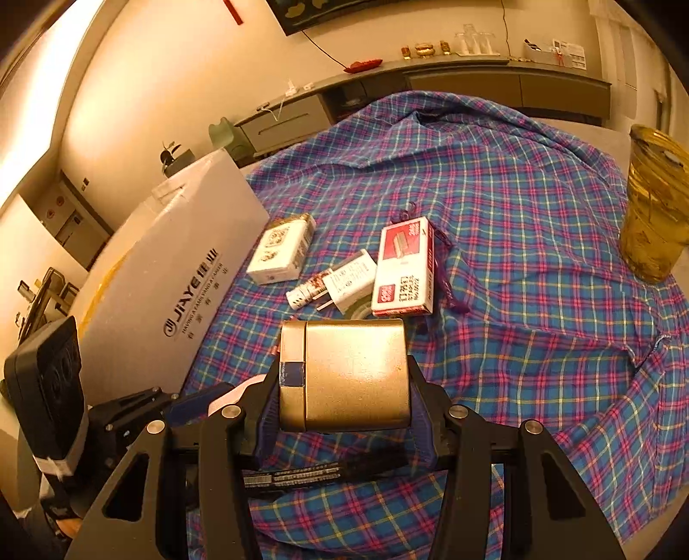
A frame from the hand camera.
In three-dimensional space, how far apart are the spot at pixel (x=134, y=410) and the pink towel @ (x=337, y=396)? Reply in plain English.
No pink towel in view, so I can't say.
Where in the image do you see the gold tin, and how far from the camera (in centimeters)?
(x=344, y=374), 9.8 cm
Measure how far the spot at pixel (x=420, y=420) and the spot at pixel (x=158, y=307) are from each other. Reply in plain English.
Straight-line distance, the spot at pixel (x=420, y=420) to the spot at pixel (x=158, y=307): 23.8 cm.
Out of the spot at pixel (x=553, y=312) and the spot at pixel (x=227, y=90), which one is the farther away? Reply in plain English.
Of the spot at pixel (x=553, y=312) and the spot at pixel (x=227, y=90), the one with the larger depth is the spot at pixel (x=227, y=90).
